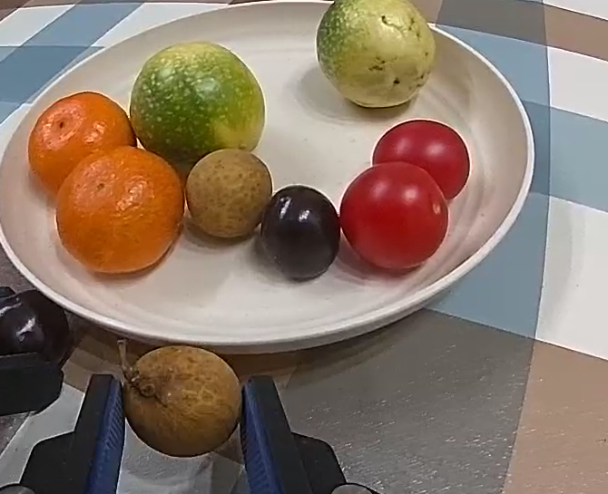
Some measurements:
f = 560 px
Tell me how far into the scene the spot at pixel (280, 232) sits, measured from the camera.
162 mm.
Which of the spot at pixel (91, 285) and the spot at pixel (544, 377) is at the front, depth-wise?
The spot at pixel (544, 377).
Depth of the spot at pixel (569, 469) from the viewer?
129 mm.
